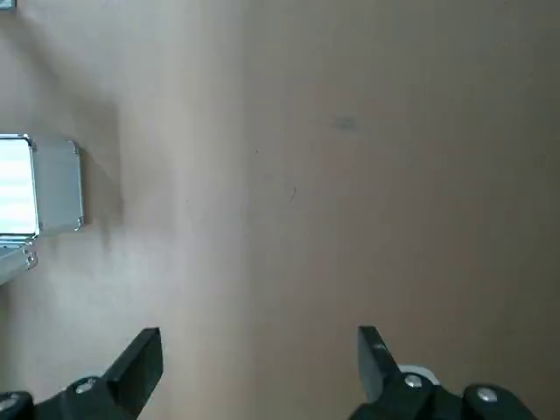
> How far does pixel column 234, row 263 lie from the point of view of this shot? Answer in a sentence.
The distance between the lens and pixel column 234, row 263 is 0.624 m.
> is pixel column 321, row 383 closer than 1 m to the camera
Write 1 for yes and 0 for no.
1
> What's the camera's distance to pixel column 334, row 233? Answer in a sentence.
The scene depth at pixel column 334, row 233 is 0.608 m.
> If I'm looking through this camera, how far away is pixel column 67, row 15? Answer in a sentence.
Seen from the camera, pixel column 67, row 15 lies at a depth of 0.596 m.
